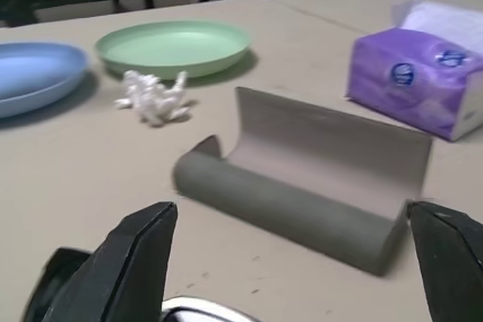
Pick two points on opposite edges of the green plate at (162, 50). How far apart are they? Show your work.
Actual size ≈ 17.8 cm
Edges: (100, 56), (249, 43)
Size in pixels = √((249 - 100)² + (56 - 43)²) = 150 px
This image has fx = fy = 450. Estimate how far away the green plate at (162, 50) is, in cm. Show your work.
Distance = focal length · actual size / size in pixels = 450 · 17.8 / 150 = 53.4 cm
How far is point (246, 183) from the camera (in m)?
0.28
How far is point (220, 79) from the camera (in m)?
0.50
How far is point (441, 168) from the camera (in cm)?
34.2
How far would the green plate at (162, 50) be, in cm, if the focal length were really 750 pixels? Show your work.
Distance = focal length · actual size / size in pixels = 750 · 17.8 / 150 = 89.0 cm
